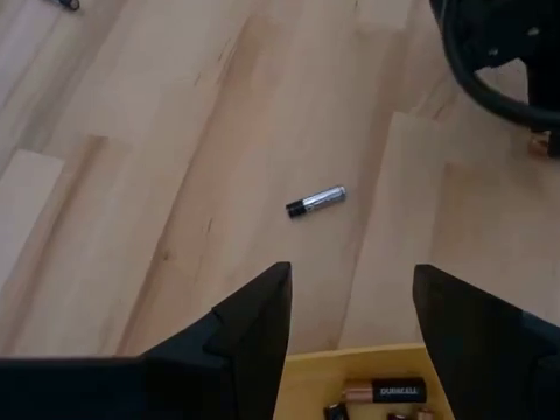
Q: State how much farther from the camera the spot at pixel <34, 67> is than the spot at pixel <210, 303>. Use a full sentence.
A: The camera's distance to the spot at pixel <34, 67> is greater than its distance to the spot at pixel <210, 303> by 7.5cm.
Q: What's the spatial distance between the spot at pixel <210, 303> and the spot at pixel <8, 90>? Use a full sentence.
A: The segment joining the spot at pixel <210, 303> and the spot at pixel <8, 90> has a length of 24.6cm.
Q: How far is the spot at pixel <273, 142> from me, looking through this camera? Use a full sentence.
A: The estimated depth of the spot at pixel <273, 142> from the camera is 29.0cm.
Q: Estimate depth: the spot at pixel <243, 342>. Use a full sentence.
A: The picture puts the spot at pixel <243, 342> at a depth of 6.3cm.
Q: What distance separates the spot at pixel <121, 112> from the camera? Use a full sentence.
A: Measured from the camera, the spot at pixel <121, 112> is 31.1cm away.
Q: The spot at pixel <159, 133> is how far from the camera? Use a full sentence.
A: The distance between the lens and the spot at pixel <159, 133> is 30.2cm.
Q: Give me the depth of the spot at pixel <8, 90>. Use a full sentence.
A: The estimated depth of the spot at pixel <8, 90> from the camera is 32.7cm.
